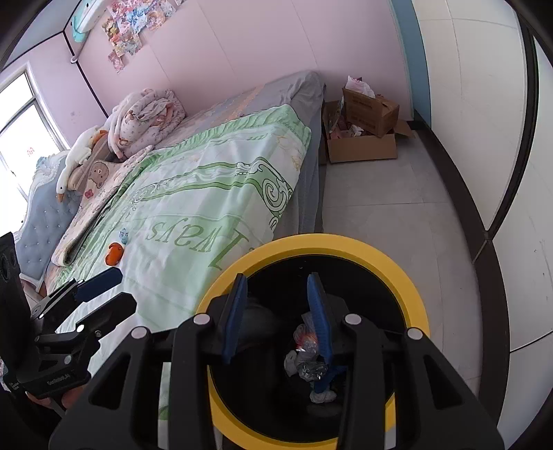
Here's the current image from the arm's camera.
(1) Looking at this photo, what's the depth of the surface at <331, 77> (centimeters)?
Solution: Around 116.5 centimeters.
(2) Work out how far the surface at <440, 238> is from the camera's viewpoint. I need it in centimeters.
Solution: Depth: 70.3 centimeters.
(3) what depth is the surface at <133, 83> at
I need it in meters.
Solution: It's 1.383 meters away.
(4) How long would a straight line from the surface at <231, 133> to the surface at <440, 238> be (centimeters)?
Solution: The distance is about 91.2 centimeters.
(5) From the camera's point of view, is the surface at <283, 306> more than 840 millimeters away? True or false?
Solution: false
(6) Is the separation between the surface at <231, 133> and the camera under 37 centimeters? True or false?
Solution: false
